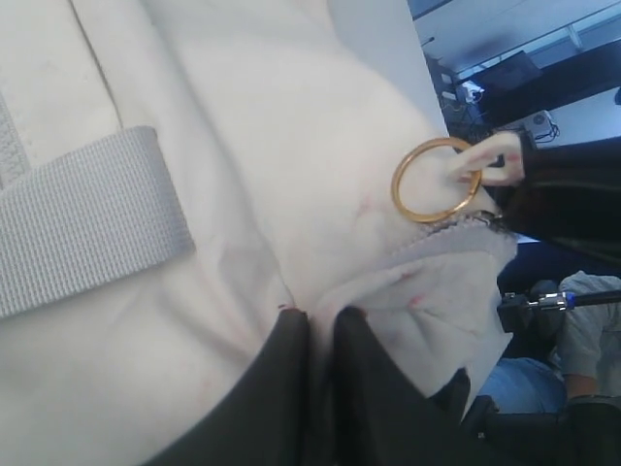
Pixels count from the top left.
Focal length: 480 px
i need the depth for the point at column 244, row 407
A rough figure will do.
I'd estimate 7 centimetres.

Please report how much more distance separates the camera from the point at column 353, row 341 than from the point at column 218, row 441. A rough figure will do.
Roughly 3 centimetres farther from the camera.

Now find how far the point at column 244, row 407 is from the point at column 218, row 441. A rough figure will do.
Around 1 centimetre.

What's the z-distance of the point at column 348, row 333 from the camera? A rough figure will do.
Approximately 10 centimetres.

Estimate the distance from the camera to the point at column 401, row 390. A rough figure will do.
8 centimetres from the camera.

